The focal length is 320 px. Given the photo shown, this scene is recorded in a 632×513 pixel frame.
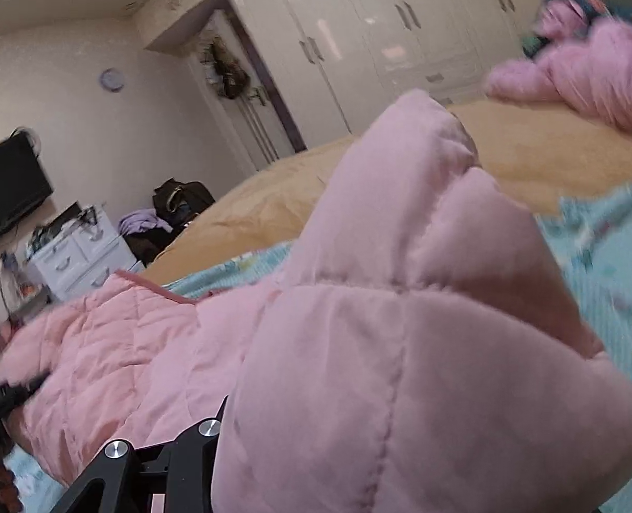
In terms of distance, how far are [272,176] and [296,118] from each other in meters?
1.367

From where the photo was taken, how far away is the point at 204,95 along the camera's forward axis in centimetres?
303.8

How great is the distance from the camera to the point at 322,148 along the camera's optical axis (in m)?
1.494

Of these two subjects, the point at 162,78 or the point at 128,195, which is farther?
the point at 162,78

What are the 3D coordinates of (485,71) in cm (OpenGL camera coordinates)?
(124.0, 142.7, -186.9)

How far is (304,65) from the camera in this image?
2.224m

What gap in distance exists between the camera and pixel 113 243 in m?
1.556

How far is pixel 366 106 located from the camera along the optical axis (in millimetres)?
2303

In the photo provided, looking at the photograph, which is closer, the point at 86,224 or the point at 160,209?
the point at 86,224

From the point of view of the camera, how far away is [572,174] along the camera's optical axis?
14.27 inches

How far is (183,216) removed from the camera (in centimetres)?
213.1

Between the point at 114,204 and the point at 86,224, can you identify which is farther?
the point at 114,204

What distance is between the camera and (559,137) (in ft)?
1.684

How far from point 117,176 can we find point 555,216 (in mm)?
2514

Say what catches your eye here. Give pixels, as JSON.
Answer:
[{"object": "wide bed", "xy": [285, 198]}]

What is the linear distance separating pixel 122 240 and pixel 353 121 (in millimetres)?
1871

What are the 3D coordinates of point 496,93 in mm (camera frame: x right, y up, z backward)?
(767, 732, -1105)

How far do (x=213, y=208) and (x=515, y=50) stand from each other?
2376mm
